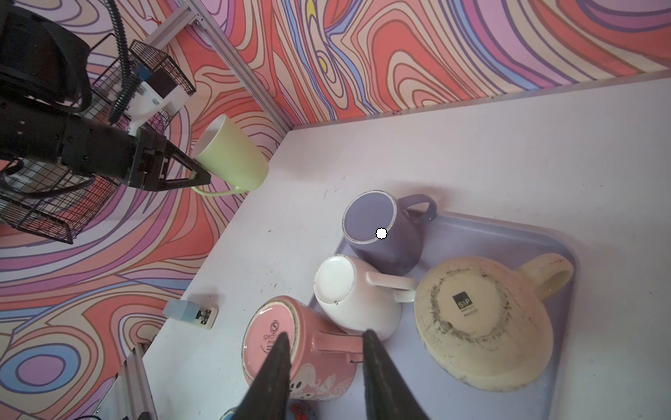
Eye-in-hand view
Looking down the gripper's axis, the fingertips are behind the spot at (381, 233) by 17 cm.
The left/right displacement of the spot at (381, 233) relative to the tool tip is 7 cm right.
